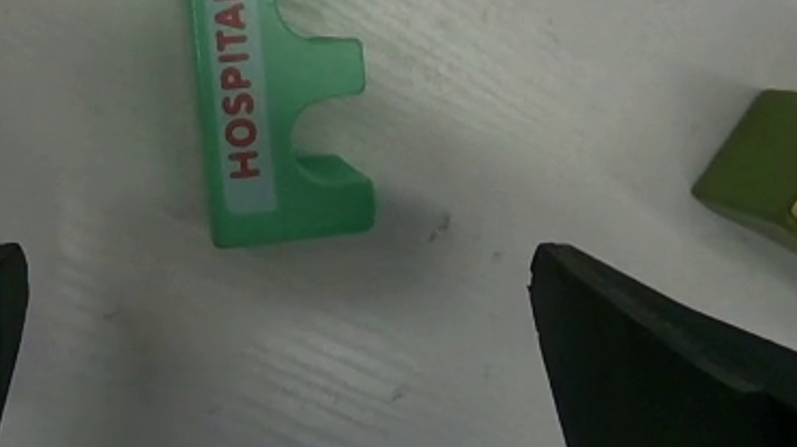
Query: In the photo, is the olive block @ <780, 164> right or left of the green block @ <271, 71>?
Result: right
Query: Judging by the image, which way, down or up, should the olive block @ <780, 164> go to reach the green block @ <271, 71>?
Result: up
